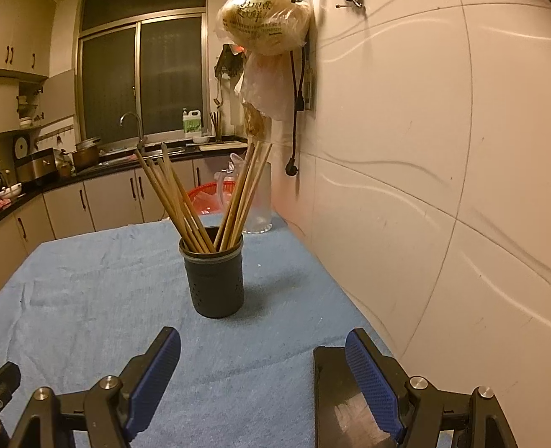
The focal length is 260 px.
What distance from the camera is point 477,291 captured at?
237mm

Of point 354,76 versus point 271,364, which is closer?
point 271,364

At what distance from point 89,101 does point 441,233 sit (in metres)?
2.406

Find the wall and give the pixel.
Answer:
(445, 153)

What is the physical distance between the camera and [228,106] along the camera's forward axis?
179.5cm

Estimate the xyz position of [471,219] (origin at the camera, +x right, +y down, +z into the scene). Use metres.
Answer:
(0.239, -0.015, 0.248)

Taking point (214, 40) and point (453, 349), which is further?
point (214, 40)

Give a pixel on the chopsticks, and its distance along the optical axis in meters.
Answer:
(186, 204), 0.323 meters

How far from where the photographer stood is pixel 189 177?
1479mm

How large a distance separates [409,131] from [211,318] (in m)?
0.392

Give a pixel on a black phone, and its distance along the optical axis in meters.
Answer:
[351, 417], 0.181 meters

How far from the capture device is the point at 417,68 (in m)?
0.283

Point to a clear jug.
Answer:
(259, 199)

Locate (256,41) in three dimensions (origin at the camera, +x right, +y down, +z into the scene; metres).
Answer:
(-0.039, -0.484, 0.552)

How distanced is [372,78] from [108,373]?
1.942ft

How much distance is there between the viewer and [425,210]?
0.329m

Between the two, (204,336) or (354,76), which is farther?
(354,76)

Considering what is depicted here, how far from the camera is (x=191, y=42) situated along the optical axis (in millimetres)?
1673

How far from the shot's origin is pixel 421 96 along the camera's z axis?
29.3 cm

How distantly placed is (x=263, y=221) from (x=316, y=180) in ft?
0.682

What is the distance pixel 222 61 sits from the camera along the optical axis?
1.407m
